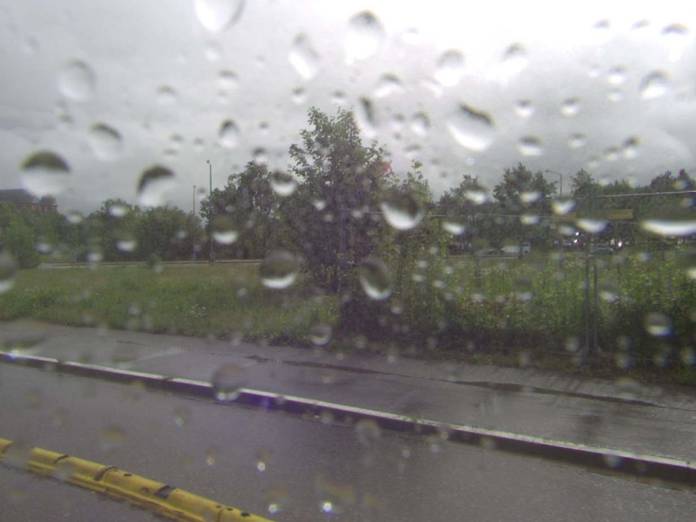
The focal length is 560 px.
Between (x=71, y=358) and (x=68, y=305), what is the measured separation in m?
5.11

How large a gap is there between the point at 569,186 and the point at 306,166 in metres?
59.0

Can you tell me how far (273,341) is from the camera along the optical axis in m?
8.42

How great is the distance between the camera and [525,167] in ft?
205

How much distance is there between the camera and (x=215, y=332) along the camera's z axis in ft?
29.7

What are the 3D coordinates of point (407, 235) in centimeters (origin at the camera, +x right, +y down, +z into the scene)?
(91, -38, 849)

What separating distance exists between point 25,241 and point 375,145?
35714mm

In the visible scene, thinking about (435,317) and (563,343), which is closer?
(563,343)

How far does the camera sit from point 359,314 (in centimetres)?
833

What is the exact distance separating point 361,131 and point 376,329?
28.8 feet

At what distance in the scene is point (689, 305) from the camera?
6.35 metres

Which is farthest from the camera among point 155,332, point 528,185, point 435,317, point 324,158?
point 528,185

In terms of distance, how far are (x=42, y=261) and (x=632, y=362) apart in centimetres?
4369

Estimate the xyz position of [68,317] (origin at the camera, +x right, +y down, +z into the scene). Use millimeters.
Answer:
(-5697, 1103, 11050)

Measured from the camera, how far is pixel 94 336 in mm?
9252

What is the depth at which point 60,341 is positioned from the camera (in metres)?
8.65

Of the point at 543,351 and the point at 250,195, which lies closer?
the point at 543,351

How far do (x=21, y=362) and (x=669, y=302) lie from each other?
27.2ft

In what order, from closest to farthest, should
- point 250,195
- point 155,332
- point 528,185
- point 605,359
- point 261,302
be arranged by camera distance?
point 605,359 < point 155,332 < point 261,302 < point 250,195 < point 528,185

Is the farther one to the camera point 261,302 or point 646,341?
point 261,302

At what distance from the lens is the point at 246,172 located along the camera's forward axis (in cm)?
5471

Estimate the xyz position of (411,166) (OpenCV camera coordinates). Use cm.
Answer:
(97, -140, 856)

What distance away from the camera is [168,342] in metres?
8.61
